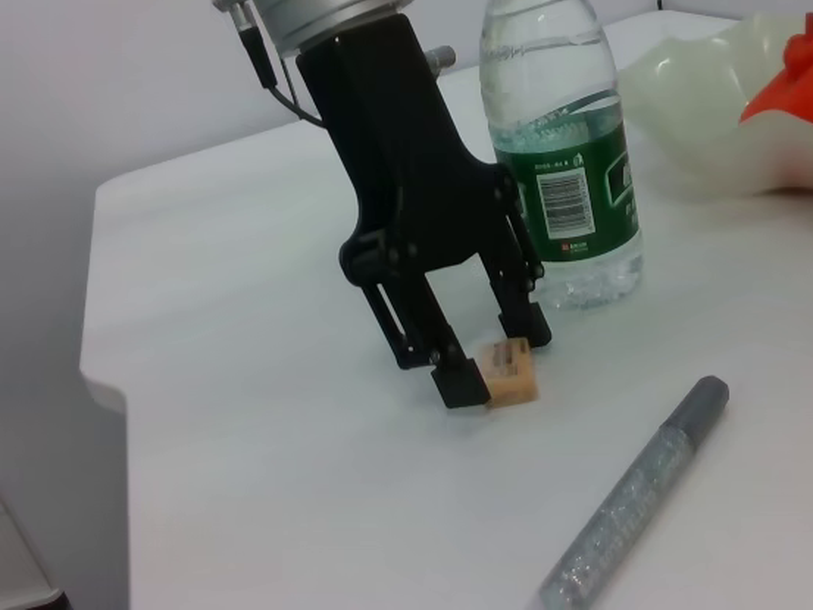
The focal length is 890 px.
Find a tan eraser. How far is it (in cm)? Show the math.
Pixel: (512, 371)
Edges: (483, 376), (533, 367)
Size in the image = sqrt((533 - 483)^2 + (376 - 367)^2) = 51 px
True size ≈ 2.1 cm
Depth = focal length * true size / size in the image = 890 * 2.1 / 51 = 36.6 cm
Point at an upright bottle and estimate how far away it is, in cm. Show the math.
Pixel: (563, 155)
Edges: (486, 114), (618, 92)
Size in the image = sqrt((618 - 486)^2 + (114 - 92)^2) = 134 px
True size ≈ 5.7 cm
Depth = focal length * true size / size in the image = 890 * 5.7 / 134 = 37.9 cm
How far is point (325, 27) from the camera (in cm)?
29.9
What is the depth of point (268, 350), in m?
0.446
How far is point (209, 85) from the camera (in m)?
0.836
